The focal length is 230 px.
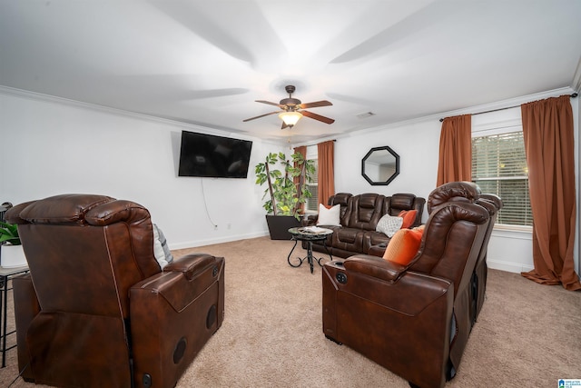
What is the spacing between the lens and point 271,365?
4.91 ft

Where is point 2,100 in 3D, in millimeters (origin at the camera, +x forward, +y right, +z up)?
(2943, -3673, 1192)

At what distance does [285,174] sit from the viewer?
589 cm

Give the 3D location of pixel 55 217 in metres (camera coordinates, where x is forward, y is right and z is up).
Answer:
(1.00, -1.02, -0.10)

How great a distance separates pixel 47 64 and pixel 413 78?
387 centimetres

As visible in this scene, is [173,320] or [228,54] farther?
[228,54]

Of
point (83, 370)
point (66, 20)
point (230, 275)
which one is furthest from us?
point (230, 275)

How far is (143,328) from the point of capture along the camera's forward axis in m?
1.13

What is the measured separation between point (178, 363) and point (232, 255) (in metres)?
2.70

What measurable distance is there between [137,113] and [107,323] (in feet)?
12.4

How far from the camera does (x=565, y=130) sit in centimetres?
280

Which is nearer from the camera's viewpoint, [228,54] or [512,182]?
[228,54]

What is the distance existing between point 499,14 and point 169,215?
492 centimetres

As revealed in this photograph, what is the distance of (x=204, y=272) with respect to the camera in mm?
1554

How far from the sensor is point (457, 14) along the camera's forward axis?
66.6 inches

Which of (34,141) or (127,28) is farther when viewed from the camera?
(34,141)

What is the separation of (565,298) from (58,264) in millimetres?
4249

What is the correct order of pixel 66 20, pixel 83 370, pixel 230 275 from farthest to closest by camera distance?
pixel 230 275
pixel 66 20
pixel 83 370

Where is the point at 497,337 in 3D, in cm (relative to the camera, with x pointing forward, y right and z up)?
(177, 159, -110)

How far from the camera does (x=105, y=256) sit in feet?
3.37

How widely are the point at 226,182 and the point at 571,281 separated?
543cm

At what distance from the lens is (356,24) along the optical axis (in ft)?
5.83

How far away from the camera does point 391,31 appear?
6.07ft
